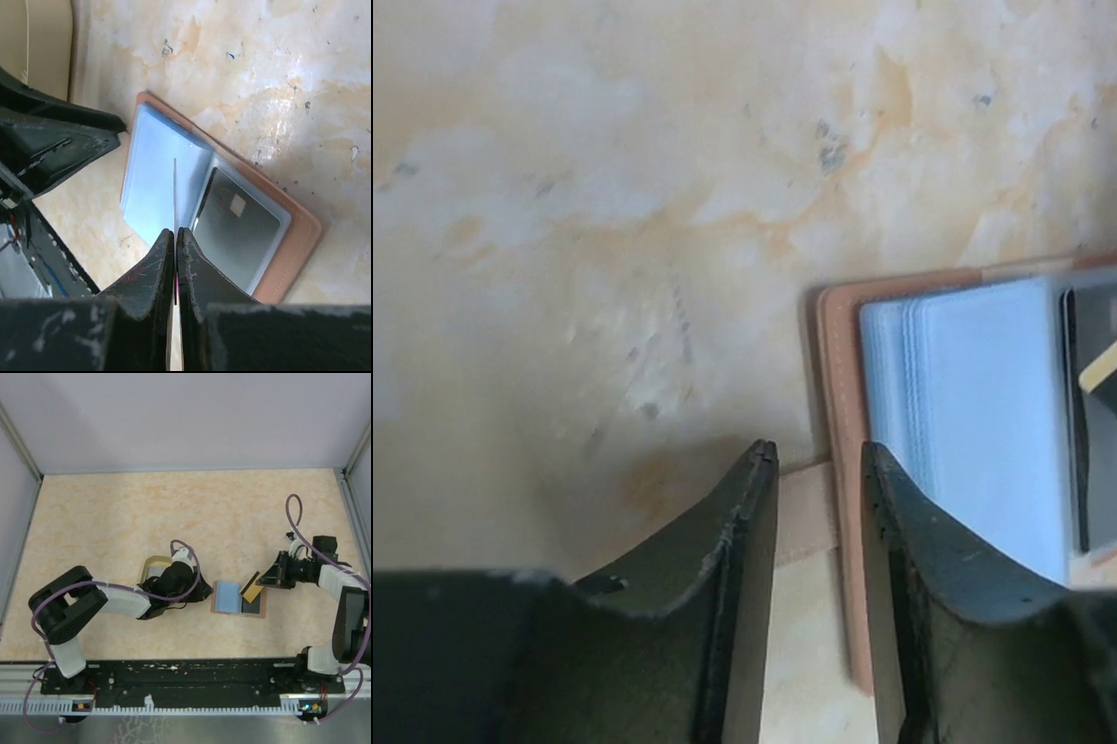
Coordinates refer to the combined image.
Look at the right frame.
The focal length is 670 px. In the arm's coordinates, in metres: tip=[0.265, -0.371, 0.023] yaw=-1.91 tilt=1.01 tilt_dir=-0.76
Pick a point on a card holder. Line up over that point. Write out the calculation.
Card holder: at (841, 372)
Spot straight below the gripper: (790, 454)
Offset right in the image ≈ 0.012 m
Offset up in the image ≈ 0.019 m
Image right, in the arm's axes = (cos(yaw), sin(yaw)) = (cos(-1.91), sin(-1.91)) = (-0.333, -0.943)
Image up, in the arm's axes = (-sin(yaw), cos(yaw)) = (0.943, -0.333)
Move = offset right × image right + offset up × image up = 0.012 × (-0.333, -0.943) + 0.019 × (0.943, -0.333) = (0.014, -0.018) m
Goal = tip + move = (0.265, -0.371) + (0.014, -0.018) = (0.279, -0.389) m
Distance to move = √(0.014² + (-0.018)²) = 0.023 m
Already lined up (within 0.02 m)? 0.023 ≥ 0.02, so no
